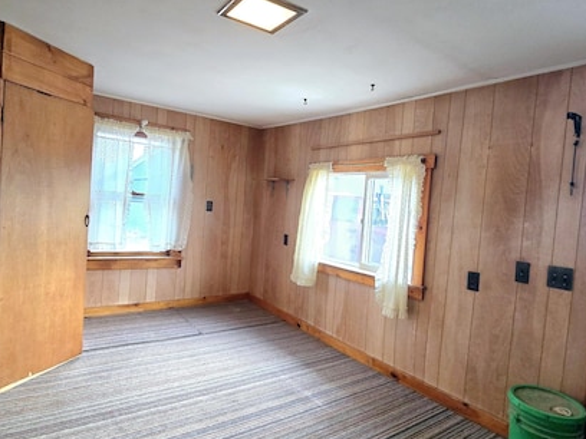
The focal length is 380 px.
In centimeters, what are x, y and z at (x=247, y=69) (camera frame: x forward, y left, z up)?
(268, 33, 106)

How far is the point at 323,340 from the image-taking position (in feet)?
12.2

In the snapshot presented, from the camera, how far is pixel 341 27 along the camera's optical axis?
1952 millimetres

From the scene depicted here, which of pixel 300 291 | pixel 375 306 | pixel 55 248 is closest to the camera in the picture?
pixel 55 248

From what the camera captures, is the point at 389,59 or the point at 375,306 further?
the point at 375,306

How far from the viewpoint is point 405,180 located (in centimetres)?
294

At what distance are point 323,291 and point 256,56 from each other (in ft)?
7.50

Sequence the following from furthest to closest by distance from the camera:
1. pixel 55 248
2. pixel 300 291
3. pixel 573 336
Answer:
pixel 300 291 → pixel 55 248 → pixel 573 336

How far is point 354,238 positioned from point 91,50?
260 cm

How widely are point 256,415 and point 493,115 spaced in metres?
2.47

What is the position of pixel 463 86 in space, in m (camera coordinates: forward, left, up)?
(2.70, -1.17, 0.92)

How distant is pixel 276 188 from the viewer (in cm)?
456

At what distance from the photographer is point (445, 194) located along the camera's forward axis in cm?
277

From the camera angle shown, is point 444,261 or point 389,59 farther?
point 444,261

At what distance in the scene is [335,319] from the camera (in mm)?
3622

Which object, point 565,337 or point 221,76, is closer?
point 565,337

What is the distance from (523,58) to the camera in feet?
7.17

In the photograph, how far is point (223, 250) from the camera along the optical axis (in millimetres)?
4691

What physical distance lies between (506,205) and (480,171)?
0.29m

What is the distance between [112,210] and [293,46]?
263 centimetres

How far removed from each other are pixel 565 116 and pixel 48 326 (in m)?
3.58

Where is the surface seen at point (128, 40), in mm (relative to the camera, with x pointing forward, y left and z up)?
(2288, 1017, 1095)

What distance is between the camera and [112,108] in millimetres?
3769
